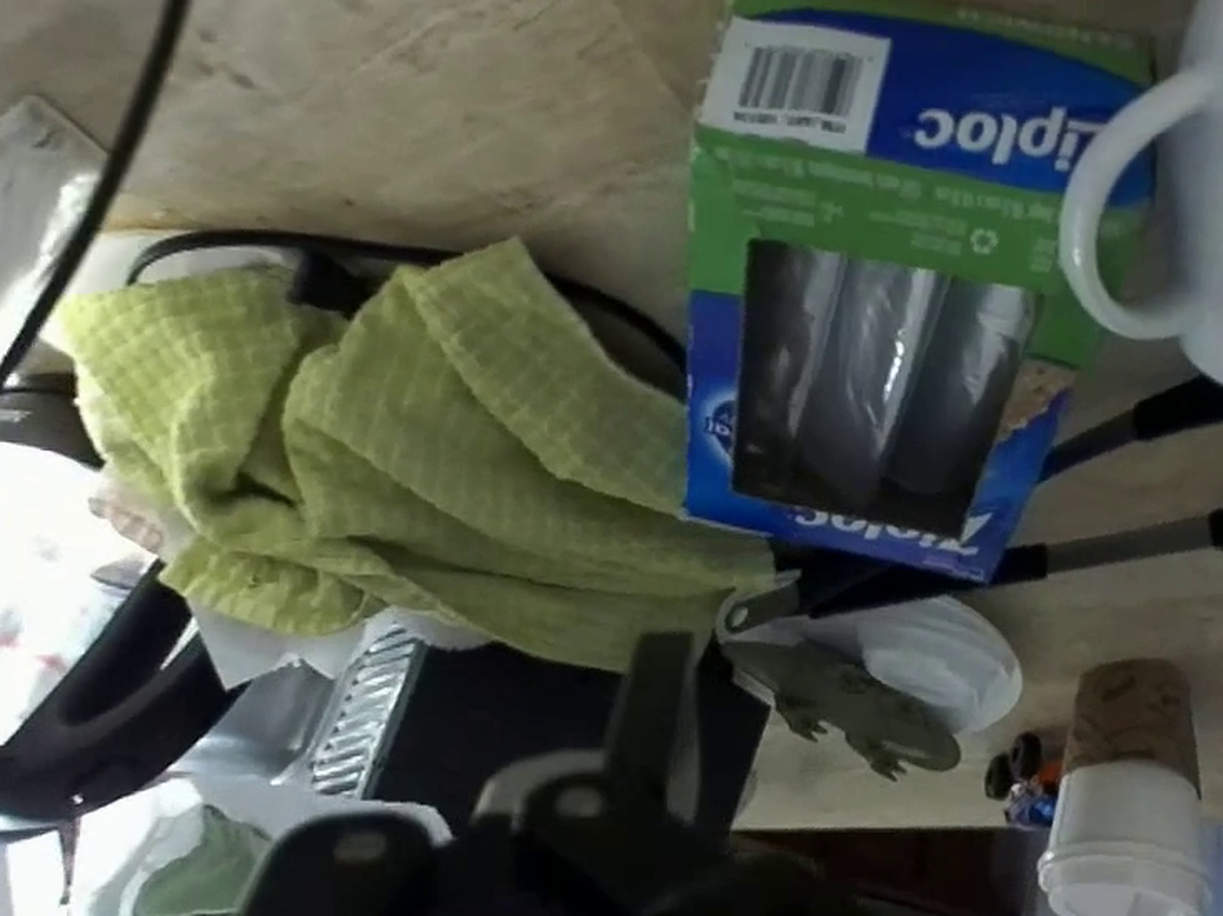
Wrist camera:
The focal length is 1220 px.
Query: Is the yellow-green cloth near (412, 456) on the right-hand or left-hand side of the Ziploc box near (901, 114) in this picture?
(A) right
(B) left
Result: B
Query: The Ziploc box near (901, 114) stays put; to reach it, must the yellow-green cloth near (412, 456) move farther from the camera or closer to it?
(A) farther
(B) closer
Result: B
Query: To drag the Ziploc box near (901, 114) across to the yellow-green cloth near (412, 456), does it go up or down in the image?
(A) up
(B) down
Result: B
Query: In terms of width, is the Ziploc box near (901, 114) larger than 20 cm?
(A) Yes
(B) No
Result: B
